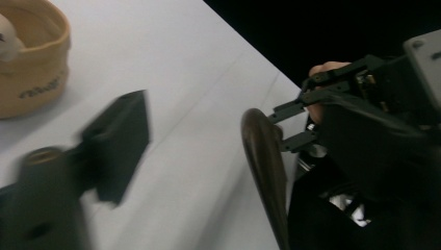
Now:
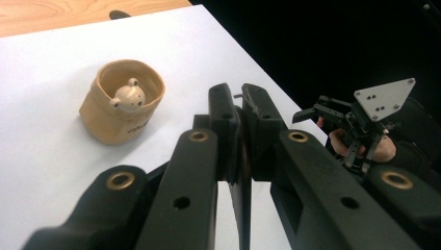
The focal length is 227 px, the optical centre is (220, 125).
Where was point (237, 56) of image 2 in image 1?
[200, 13]
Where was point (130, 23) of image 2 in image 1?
out of view
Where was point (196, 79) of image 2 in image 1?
[143, 37]
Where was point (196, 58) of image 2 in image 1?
[143, 13]
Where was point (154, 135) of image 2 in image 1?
[79, 105]
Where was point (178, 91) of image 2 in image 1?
[117, 49]
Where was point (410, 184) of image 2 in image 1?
on the gripper
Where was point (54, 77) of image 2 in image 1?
out of view
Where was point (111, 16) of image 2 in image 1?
out of view
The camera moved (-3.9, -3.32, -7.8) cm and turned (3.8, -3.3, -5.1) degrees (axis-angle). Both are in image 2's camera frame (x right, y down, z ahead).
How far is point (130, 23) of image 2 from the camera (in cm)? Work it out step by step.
Match in image 1: out of view, so can't triangulate
Depth by eye ≈ 41.6 cm
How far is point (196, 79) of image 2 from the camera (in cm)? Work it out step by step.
Match in image 1: (143, 37)
Lens distortion: small
Without the rotation = (143, 37) rotated by (-3.8, 3.3, 5.1) degrees = (166, 50)
Disparity in x = 166 - 196 = -30 px
Pixels from centre = 166 - 220 = -54 px
Depth = (focal length * move right - pixels from centre * move ahead) / disparity = (227 * (-3.9) - (-54) * (-7.8)) / (-30) = (-885.3 - 421.2) / (-30) = -1306.5 / (-30) = 43.5 cm
